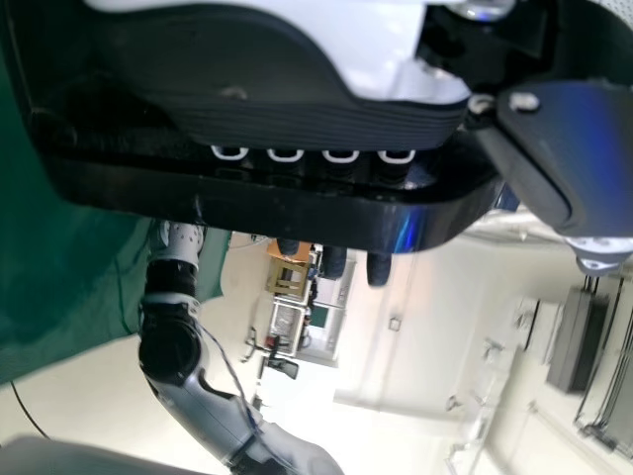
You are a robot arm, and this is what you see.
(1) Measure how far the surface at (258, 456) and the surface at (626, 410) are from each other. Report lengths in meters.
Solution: 2.82 meters
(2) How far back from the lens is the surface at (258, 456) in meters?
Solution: 0.34 meters
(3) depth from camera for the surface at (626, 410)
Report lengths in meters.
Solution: 1.90 meters
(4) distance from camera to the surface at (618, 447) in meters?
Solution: 1.83 meters
